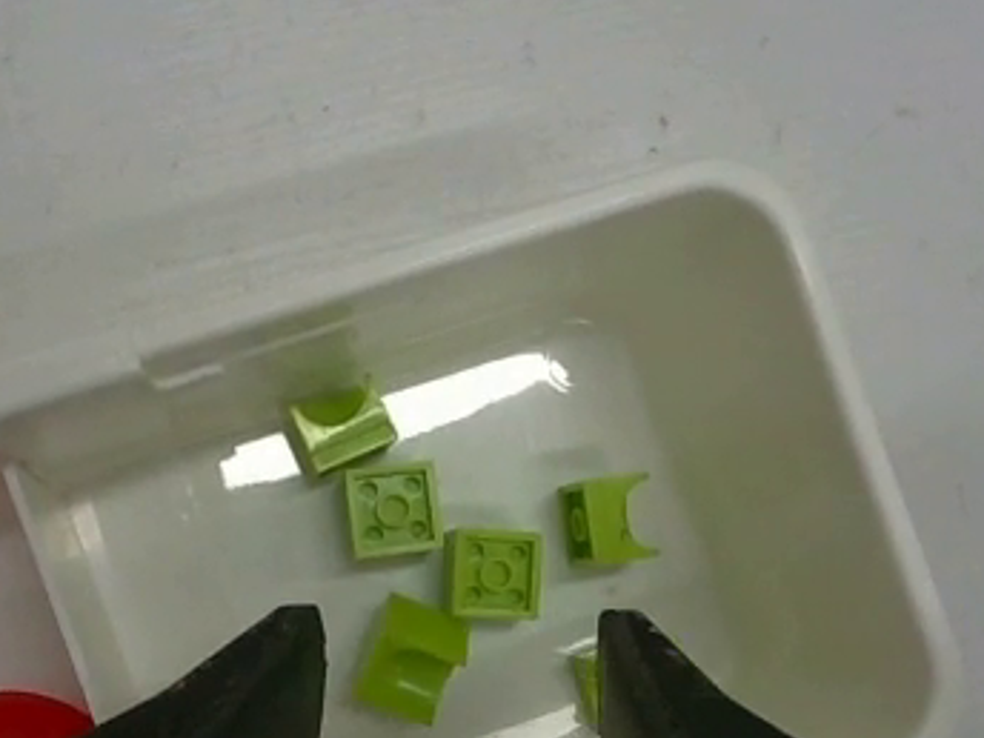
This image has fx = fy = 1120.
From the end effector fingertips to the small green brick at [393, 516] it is 5.6 cm.
